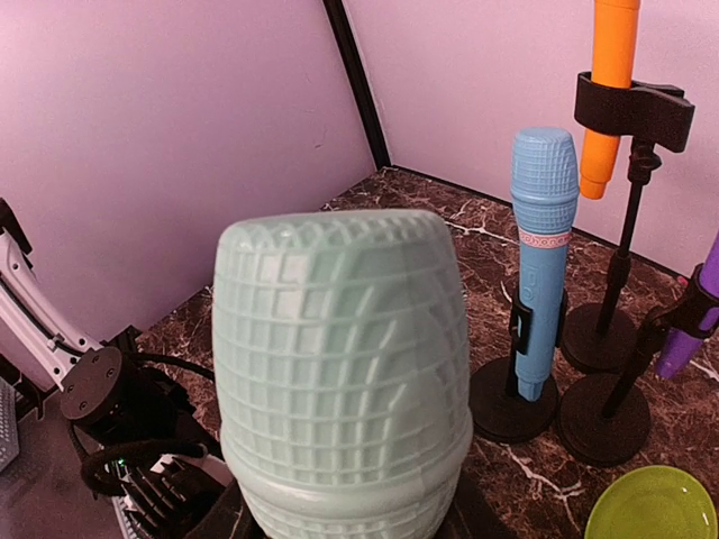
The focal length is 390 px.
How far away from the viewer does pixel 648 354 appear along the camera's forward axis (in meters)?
0.244

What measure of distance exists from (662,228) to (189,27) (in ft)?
2.861

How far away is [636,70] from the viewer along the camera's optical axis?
0.351 meters

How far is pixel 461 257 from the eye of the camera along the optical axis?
608 millimetres

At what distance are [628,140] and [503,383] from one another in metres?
0.378

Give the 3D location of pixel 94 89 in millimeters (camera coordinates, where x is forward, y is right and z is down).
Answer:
(524, -448, -319)

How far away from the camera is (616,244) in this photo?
53.9 centimetres

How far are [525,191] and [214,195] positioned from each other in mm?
673

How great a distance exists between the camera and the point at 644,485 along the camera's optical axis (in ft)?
0.874

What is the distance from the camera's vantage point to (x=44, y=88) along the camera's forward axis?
46.3 cm

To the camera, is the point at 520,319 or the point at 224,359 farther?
the point at 520,319

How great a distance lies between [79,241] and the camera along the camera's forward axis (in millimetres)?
611

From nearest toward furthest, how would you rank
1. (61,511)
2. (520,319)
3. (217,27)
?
(520,319), (61,511), (217,27)

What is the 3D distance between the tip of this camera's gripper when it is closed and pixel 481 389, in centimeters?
36.7

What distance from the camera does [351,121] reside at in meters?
0.882

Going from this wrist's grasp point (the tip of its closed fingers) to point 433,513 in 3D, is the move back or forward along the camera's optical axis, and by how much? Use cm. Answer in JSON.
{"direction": "back", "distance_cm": 3.4}

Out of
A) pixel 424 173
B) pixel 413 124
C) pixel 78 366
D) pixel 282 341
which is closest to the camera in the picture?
pixel 282 341

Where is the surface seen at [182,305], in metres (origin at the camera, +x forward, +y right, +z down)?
(0.738, -0.342, 0.074)

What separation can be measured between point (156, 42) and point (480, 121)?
2.008 feet

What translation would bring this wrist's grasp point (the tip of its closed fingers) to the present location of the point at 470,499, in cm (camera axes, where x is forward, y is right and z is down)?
(-2.4, 2.6, -0.3)

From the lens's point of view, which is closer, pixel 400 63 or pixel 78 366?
pixel 78 366

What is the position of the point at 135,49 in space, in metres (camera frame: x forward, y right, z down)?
(0.537, -0.382, -0.394)

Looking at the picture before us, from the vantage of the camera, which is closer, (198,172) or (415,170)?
(198,172)

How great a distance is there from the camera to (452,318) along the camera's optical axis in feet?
0.201

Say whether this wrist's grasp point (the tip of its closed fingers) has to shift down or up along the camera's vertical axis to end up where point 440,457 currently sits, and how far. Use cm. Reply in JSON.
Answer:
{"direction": "up", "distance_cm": 2.0}

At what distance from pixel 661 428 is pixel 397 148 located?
2.613 ft

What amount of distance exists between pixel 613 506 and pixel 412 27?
0.781 meters
